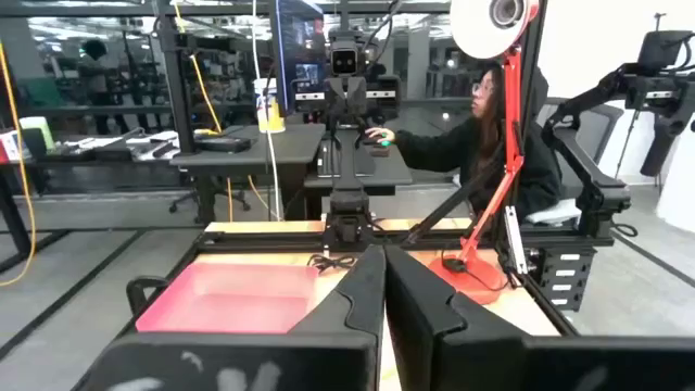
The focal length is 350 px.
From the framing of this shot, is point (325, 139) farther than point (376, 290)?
Yes

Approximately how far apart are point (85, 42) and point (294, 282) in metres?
3.562

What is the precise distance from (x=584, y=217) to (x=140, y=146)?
2183mm

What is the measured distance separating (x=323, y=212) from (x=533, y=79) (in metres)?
0.703

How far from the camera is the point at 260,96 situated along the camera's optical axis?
1.346m

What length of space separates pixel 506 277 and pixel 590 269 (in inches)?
11.47

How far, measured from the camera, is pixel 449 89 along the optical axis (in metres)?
3.414

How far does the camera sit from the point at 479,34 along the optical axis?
1.892 feet

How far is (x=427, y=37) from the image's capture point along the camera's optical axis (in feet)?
10.655

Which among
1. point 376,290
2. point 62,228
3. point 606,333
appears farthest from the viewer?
point 62,228

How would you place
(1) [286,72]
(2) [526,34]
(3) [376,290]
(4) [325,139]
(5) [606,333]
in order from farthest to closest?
(5) [606,333] > (4) [325,139] > (1) [286,72] > (2) [526,34] > (3) [376,290]

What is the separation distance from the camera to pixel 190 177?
1.216m

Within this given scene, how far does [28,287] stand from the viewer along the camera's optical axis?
2046 mm

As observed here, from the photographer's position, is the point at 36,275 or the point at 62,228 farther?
the point at 62,228

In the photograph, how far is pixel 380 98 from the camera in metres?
0.645

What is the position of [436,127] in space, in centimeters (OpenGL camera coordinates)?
(84.6, 70.6, -348.7)

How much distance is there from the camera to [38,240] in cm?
254.5

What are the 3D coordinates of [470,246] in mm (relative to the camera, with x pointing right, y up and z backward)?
(243, -96, -710)

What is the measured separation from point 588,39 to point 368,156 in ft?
8.162

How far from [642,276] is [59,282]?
11.344ft

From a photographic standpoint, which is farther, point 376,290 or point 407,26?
point 407,26

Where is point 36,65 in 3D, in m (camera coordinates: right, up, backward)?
(-2.734, 1.157, -3.026)

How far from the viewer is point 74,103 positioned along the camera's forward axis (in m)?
3.154
